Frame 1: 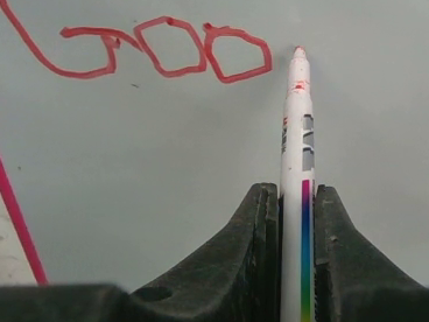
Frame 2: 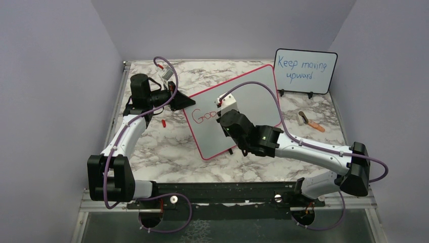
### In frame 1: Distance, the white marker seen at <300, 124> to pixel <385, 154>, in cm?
Approx. 9.8cm

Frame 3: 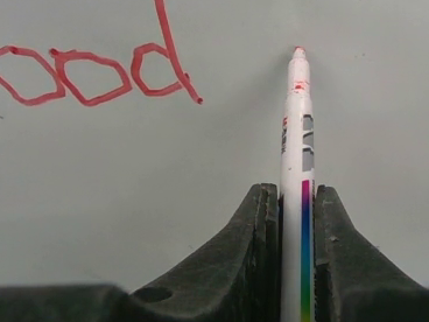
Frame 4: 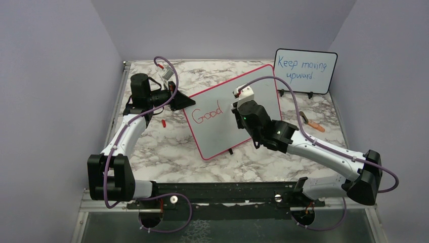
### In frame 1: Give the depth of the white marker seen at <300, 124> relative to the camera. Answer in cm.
Approx. 15.5cm

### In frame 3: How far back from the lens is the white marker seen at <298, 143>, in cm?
Approx. 15.0cm

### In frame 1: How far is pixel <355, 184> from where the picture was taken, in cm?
Approx. 25.0cm

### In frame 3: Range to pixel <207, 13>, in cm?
Approx. 18.8cm

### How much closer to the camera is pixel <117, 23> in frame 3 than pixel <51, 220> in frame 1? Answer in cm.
8.5cm

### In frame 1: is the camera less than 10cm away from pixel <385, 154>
Nope

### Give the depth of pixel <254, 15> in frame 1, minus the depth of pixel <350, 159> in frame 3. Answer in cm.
-3.8cm

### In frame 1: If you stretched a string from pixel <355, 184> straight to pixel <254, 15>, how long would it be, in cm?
Approx. 10.5cm

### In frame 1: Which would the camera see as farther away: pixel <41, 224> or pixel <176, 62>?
Pixel <41, 224>

